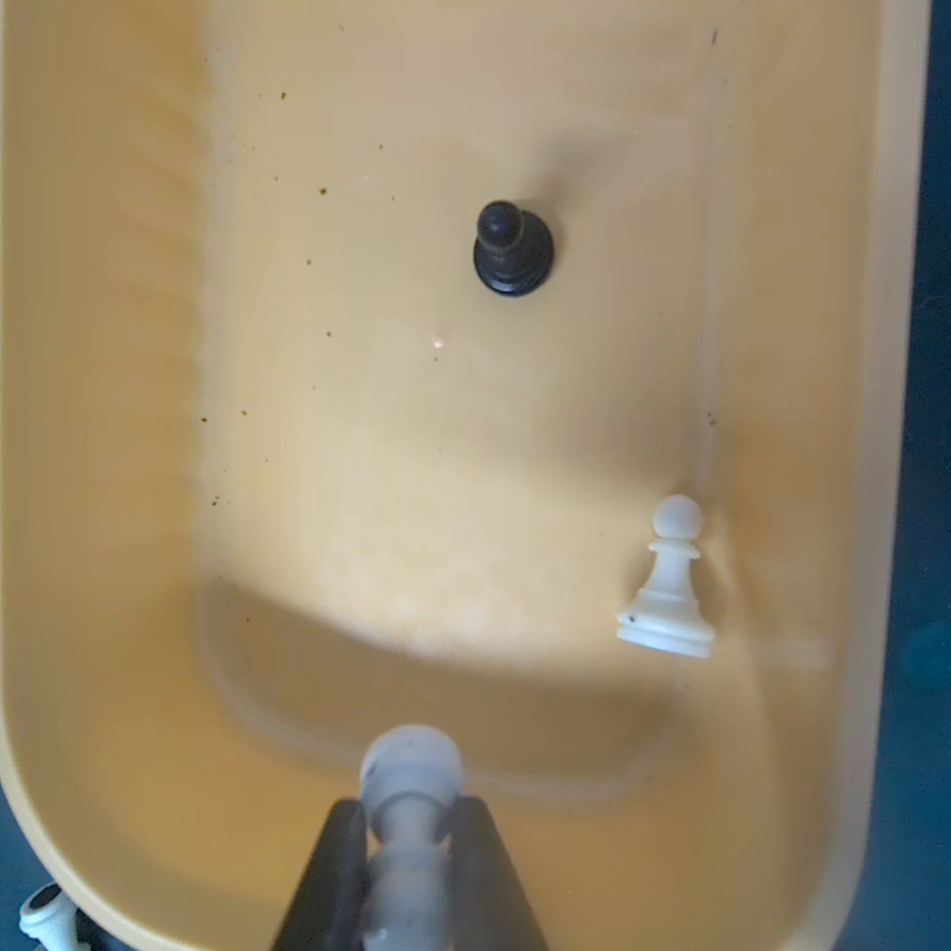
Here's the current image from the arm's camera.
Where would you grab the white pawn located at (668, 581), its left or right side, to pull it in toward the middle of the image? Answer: left
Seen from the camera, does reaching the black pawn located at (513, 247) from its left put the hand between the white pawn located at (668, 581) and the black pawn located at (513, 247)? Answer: no
